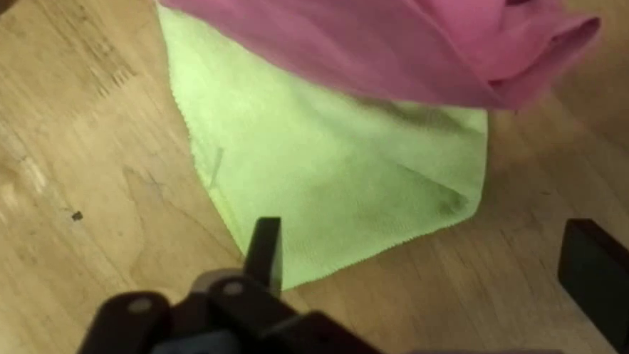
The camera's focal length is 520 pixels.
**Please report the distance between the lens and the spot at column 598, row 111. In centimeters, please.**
23.1 centimeters.

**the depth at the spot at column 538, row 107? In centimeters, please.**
23.4 centimeters.

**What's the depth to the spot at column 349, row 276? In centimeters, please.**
26.4 centimeters.

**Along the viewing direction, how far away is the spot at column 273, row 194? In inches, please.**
9.7 inches.

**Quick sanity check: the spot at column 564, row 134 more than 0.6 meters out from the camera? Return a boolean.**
False

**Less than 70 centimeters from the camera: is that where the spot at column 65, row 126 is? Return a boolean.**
True

